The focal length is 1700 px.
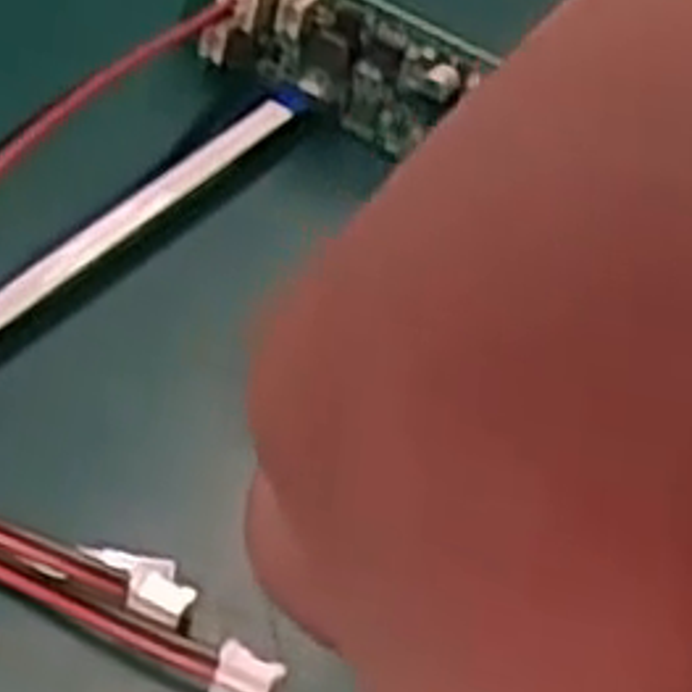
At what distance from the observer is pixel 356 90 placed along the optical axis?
0.25 metres

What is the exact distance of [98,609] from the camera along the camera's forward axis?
19.3 centimetres

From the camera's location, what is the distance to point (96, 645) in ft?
0.63

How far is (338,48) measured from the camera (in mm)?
248

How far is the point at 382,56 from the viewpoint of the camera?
249 mm

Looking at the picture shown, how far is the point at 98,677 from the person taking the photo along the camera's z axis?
190 mm

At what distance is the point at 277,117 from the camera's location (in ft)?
0.82

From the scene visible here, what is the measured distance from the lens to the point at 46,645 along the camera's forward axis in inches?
7.57
